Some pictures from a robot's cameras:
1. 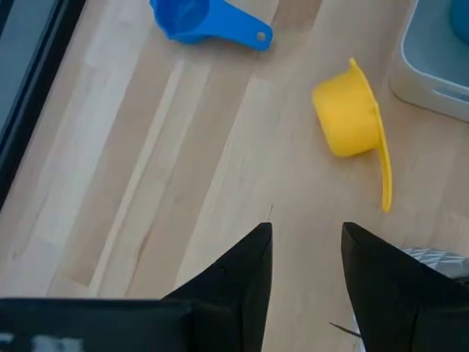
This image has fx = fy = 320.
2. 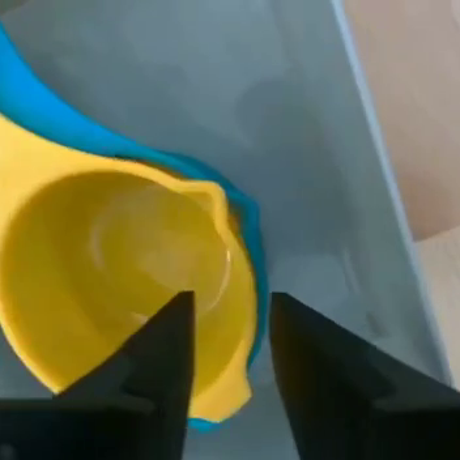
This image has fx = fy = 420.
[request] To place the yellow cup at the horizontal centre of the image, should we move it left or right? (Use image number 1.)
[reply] Left
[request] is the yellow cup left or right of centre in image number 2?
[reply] Left
